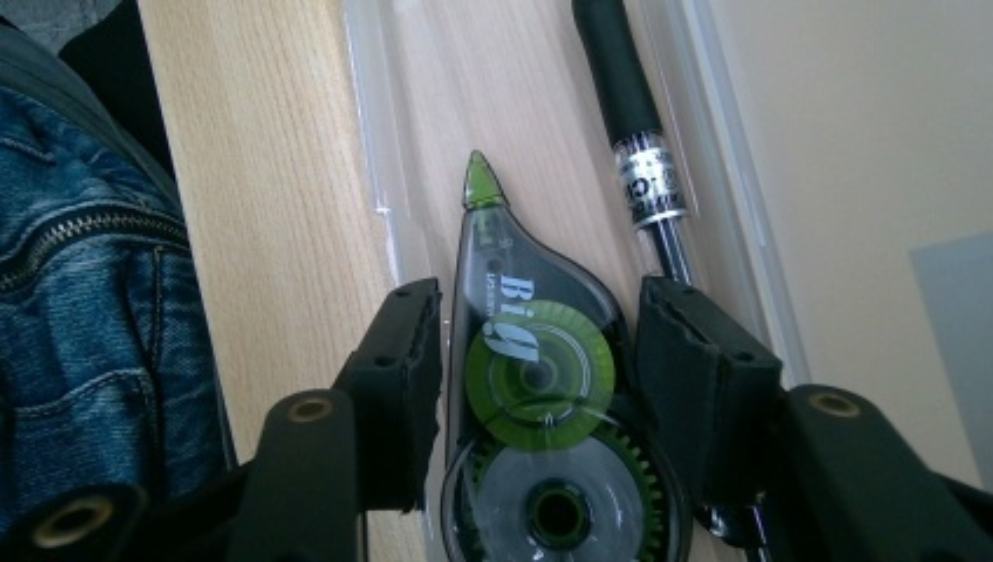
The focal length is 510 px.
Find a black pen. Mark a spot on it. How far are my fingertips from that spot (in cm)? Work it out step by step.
Where the fingertips would meet: pixel (536, 310), depth ≈ 11.2 cm
Black pen: pixel (642, 158), depth ≈ 11.4 cm
Ahead = object depth - fingertip depth = 11.4 - 11.2 = 0.2 cm
Right of the fingertips ≈ 2.4 cm
Down from the fingertips ≈ -3.4 cm
Straight-line distance = √(ahead² + right² + down²) = √(0.2² + 2.4² + (-3.4)²) = 4.2 cm
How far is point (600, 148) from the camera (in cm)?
12.3
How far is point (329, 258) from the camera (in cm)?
13.2
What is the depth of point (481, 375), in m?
0.093
